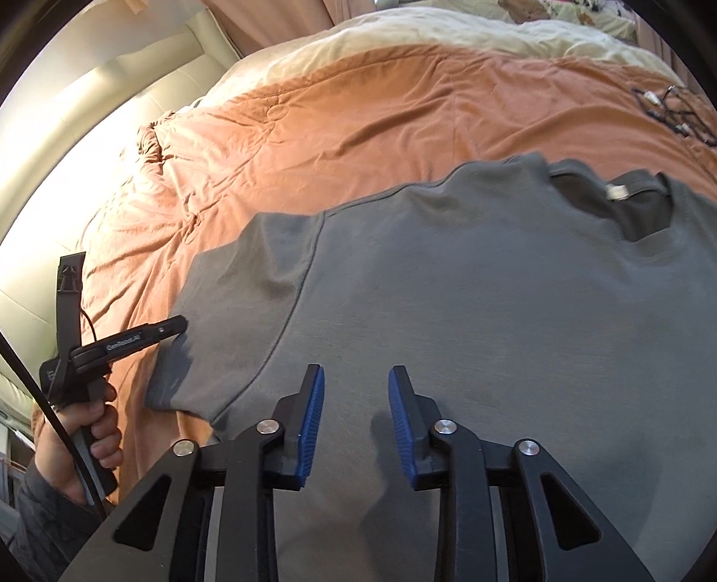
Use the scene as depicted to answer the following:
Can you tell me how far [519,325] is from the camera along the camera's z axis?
0.491 ft

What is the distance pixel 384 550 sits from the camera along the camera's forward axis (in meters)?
0.109

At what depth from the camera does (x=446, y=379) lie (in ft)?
0.499

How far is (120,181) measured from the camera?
560 millimetres

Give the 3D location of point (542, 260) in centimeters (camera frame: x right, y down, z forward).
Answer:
(11.7, -2.0, 16.1)

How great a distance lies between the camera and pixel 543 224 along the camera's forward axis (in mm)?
172

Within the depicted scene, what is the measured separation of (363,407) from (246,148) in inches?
23.01

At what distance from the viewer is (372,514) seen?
12.4 centimetres

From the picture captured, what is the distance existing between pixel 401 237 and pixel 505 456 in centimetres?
16.7

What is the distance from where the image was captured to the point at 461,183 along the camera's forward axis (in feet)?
0.691

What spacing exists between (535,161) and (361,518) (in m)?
0.278

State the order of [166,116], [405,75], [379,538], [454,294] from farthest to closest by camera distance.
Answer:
[166,116], [405,75], [454,294], [379,538]

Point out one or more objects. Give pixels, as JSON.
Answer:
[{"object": "dark grey sleeve", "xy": [42, 520]}]

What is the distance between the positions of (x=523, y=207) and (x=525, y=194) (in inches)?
0.53

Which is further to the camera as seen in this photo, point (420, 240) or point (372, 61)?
point (372, 61)

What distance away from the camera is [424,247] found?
0.200 m

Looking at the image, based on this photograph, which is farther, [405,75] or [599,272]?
[405,75]

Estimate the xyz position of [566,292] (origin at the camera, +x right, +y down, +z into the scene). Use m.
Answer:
(0.125, -0.001, 0.145)
